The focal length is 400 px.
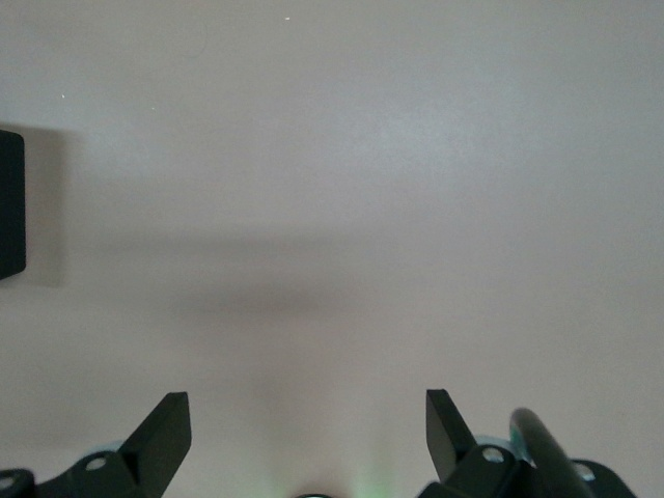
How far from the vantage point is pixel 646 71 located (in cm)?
56.7

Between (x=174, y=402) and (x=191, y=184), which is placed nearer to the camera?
(x=174, y=402)

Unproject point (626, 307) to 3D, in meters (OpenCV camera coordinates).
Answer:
(0.459, 0.090, 0.626)

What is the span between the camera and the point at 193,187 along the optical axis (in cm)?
62.9

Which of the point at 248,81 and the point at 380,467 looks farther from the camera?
the point at 380,467

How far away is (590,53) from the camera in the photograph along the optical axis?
0.567m

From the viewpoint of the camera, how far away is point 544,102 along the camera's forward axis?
1.906 ft

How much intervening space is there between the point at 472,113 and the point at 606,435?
1.885 feet

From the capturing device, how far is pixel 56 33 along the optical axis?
599 mm

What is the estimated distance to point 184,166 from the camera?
0.624 metres

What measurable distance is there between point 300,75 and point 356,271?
0.308 m

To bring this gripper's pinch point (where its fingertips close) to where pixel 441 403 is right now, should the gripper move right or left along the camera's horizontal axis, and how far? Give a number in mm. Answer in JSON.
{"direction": "right", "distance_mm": 48}

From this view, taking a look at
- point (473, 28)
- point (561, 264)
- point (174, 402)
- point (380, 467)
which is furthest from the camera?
point (380, 467)

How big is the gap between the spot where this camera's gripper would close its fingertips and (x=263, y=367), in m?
0.542

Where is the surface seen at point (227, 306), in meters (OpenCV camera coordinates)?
(-0.176, 0.092, 0.661)

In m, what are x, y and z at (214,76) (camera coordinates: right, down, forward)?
(-0.180, -0.261, 0.598)

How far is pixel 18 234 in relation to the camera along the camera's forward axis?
0.627 meters

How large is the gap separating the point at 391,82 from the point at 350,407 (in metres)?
0.525

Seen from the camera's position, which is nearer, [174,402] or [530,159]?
[174,402]

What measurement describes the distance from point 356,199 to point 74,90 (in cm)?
46.6

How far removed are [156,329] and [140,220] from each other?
7.26 inches

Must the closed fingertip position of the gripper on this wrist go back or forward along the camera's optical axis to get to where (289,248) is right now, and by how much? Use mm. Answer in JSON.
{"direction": "forward", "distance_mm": 474}

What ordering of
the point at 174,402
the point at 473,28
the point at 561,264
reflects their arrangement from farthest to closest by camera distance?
the point at 561,264 → the point at 473,28 → the point at 174,402

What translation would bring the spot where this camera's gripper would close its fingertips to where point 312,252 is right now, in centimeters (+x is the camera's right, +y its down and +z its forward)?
(-2.4, -5.7, 47.4)

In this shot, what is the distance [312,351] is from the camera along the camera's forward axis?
0.666m

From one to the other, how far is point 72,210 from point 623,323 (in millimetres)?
902

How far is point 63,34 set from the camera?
0.599 m
